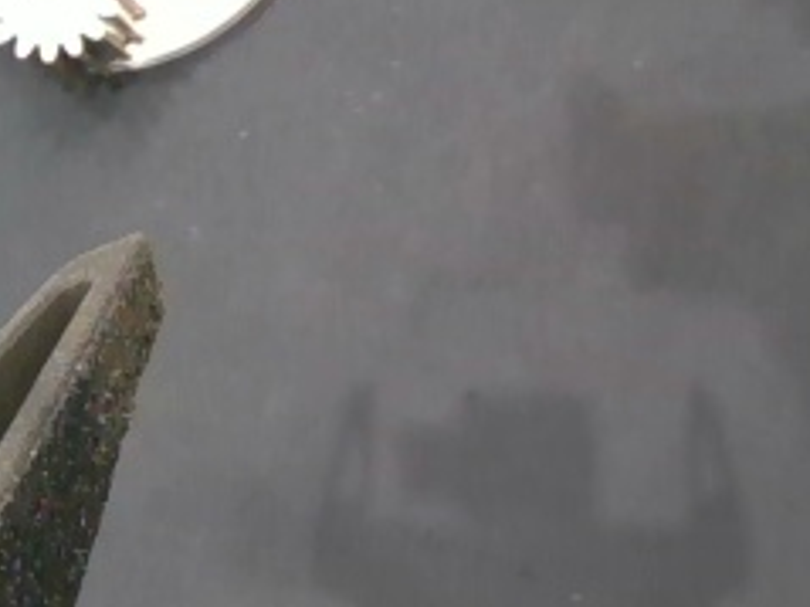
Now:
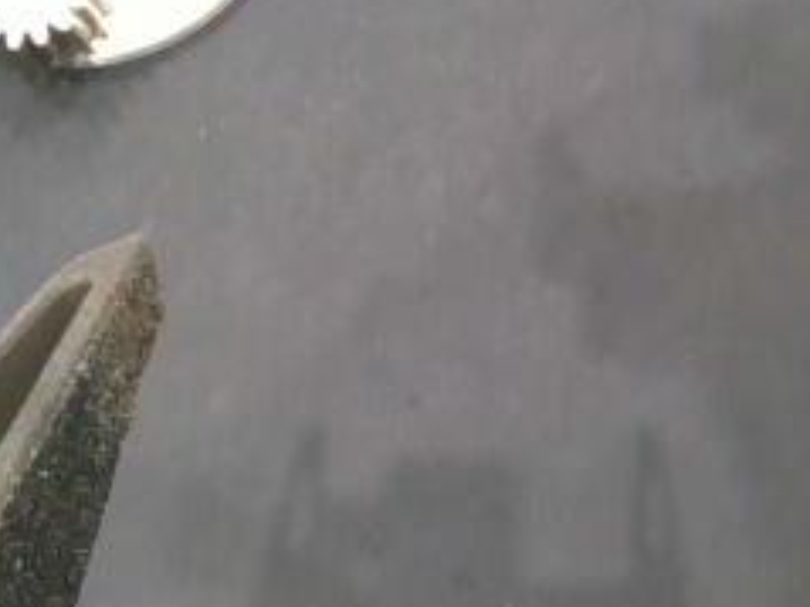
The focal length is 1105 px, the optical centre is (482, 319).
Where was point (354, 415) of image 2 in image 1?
[410, 412]
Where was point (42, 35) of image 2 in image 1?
[75, 46]
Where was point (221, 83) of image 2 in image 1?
[260, 79]
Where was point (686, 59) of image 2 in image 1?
[736, 27]
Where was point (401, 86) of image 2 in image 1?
[442, 72]
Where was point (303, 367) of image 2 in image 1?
[357, 366]
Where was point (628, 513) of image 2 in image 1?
[693, 500]
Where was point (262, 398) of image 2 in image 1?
[318, 398]
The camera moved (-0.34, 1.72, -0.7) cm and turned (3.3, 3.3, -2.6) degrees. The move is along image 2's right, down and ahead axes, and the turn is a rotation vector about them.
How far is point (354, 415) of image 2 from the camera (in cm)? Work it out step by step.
In image 1: (410, 412)
Lens distortion: small
Without the rotation = (410, 412) rotated by (-3.3, -3.3, 2.6) degrees = (339, 472)
Disparity in y = 472 - 415 = 57 px
Pixels from centre = 472 - 319 = 153 px
Depth = (focal length · move down - pixels from centre · move ahead) / disparity = (1105 · 1.72 - 153 · (-0.7)) / 57 = (1900.6 - (-107.1)) / 57 = 2007.7 / 57 = 35.2 cm
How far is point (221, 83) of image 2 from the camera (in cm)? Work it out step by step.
In image 1: (260, 79)
Lens distortion: small
Without the rotation = (260, 79) rotated by (-3.3, -3.3, 2.6) degrees = (206, 131)
Disparity in y = 131 - 83 = 48 px
Pixels from centre = 131 - 319 = -188 px
Depth = (focal length · move down - pixels from centre · move ahead) / disparity = (1105 · 1.72 - (-188) · (-0.7)) / 48 = (1900.6 - 131.6) / 48 = 1769 / 48 = 36.9 cm
